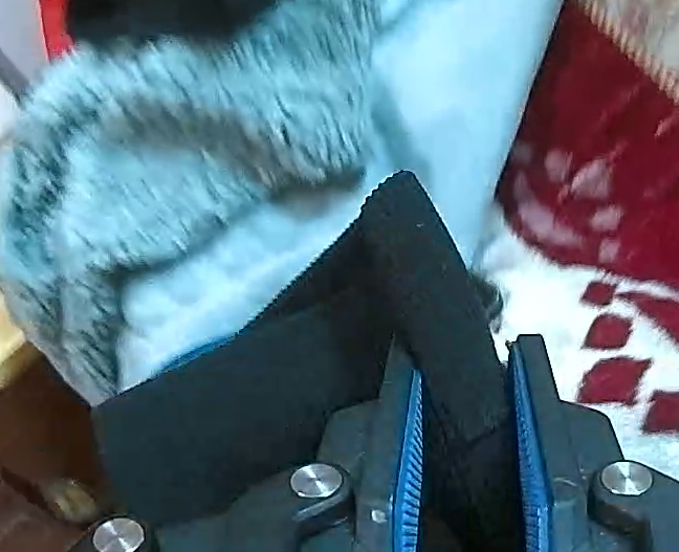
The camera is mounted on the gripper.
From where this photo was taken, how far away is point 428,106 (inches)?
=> 14.7 inches
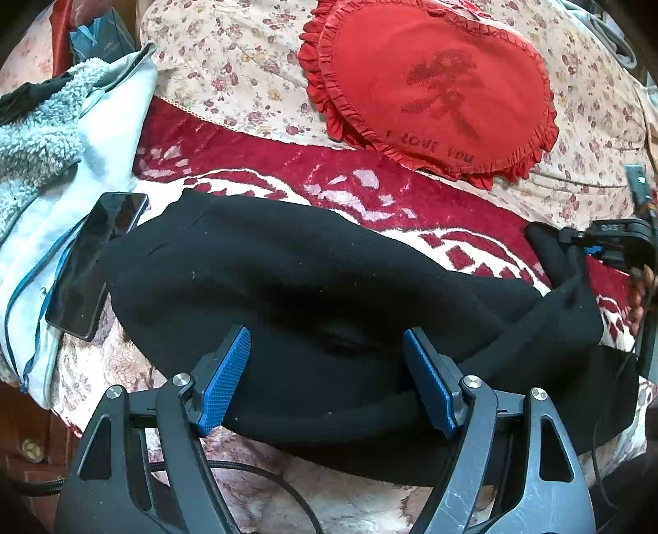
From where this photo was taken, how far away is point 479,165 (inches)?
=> 12.2 inches
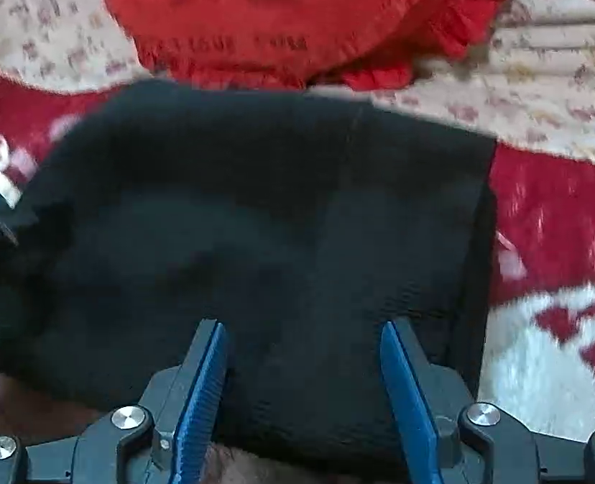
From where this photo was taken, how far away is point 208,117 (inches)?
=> 6.6 inches
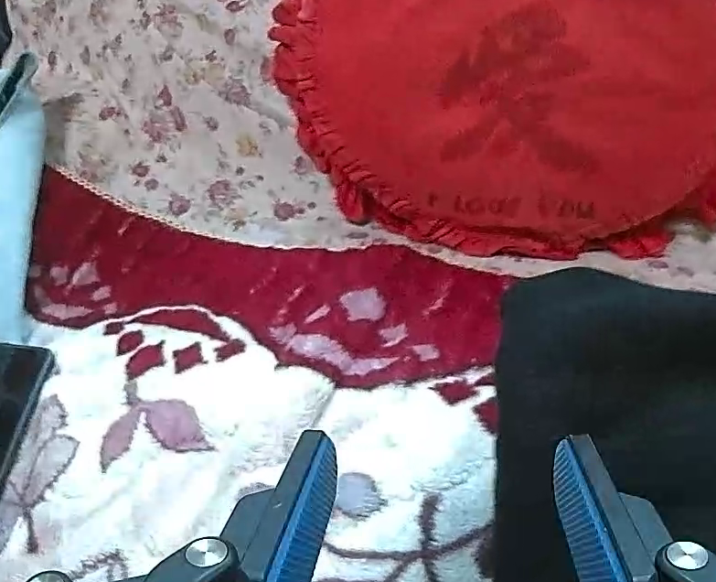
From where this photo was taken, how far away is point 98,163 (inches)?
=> 21.4 inches
